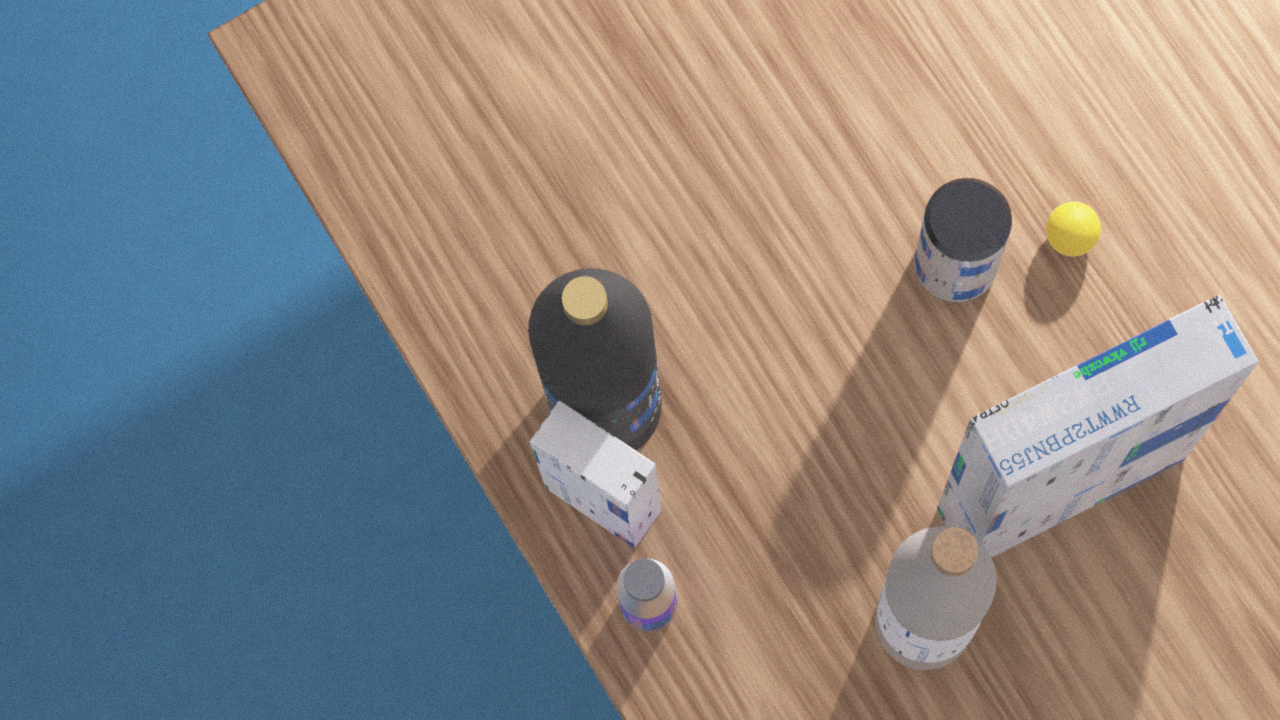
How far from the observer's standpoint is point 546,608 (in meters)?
2.94

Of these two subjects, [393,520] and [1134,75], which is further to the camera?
[393,520]

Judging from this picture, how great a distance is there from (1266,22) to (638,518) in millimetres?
664

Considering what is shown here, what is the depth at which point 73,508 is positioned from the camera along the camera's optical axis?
2.99 metres

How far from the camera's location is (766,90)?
2.17 m

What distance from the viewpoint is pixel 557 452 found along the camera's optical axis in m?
1.93

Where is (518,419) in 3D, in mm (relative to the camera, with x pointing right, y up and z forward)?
(-96, -47, 2105)

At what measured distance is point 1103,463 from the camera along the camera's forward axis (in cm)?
187.5

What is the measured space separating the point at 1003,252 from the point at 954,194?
2.74 inches

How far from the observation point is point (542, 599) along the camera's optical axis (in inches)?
115.84

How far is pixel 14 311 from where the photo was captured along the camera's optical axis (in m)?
3.05

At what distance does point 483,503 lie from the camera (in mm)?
2972

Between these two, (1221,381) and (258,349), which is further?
(258,349)

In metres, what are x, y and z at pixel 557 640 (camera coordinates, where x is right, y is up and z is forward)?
(-0.091, -0.308, 2.930)

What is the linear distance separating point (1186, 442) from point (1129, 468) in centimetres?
5.2

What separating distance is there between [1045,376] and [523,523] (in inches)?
16.76

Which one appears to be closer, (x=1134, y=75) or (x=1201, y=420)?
(x=1201, y=420)

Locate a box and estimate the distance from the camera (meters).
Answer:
(597,473), 1.920 meters
